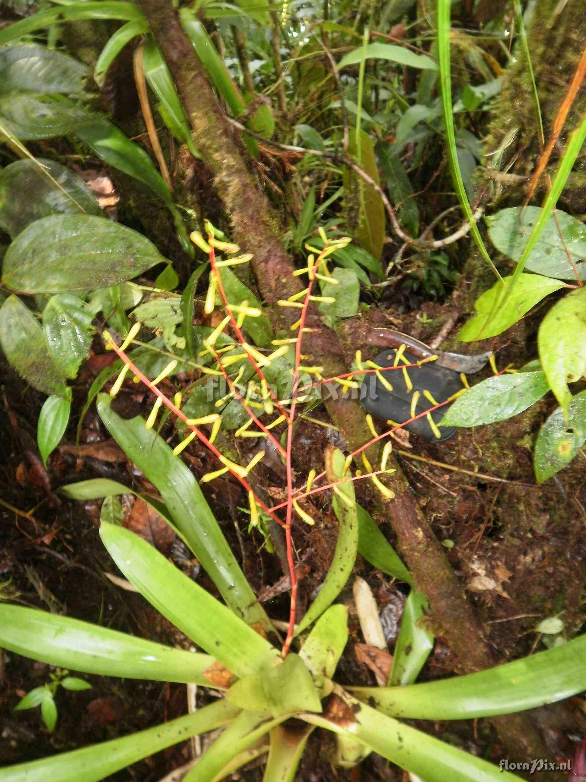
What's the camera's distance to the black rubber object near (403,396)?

Its depth is about 72.8cm.

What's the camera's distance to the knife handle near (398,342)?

Its depth is about 76.8cm.

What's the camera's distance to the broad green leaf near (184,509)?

Its depth is about 75.7cm.

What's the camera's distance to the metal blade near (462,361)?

Its depth is about 74.0cm.

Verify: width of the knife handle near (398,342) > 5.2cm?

no

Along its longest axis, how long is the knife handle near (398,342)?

close to 9.8cm

